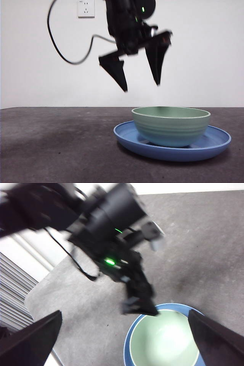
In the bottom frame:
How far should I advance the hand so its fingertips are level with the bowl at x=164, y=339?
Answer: 201 millimetres
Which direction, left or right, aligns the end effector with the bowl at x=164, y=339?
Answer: right
